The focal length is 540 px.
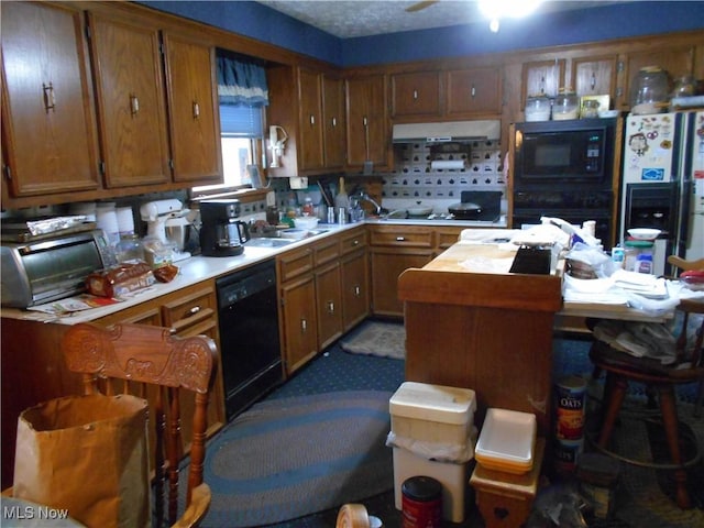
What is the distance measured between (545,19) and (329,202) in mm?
2277

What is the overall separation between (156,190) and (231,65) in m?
1.30

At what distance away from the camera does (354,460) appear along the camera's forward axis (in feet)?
8.50

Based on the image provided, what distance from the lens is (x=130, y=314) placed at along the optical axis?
2238 mm

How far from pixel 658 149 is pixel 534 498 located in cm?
283

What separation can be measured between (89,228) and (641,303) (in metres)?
2.31

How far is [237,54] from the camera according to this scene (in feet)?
12.1

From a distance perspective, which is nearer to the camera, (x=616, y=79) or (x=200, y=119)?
(x=200, y=119)

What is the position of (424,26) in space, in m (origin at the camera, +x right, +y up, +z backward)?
(0.60, 1.99, -4.51)

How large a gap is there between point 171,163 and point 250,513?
181cm

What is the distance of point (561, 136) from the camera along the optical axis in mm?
3910

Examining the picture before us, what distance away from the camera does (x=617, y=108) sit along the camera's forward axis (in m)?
4.04

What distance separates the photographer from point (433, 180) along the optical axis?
16.3ft

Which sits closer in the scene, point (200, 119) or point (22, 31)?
point (22, 31)

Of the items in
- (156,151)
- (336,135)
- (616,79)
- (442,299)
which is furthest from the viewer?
(336,135)

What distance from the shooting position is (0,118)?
2.05 metres

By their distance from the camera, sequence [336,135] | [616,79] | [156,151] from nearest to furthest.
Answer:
1. [156,151]
2. [616,79]
3. [336,135]

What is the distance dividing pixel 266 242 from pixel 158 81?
124 cm

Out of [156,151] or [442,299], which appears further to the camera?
[156,151]

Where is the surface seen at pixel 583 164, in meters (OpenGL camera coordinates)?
(1.67, 0.72, -3.89)

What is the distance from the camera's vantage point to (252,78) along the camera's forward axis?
3896 mm

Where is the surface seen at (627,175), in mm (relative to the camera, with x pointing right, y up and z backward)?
(1916, 616, -3740)

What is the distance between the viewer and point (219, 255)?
10.4 feet
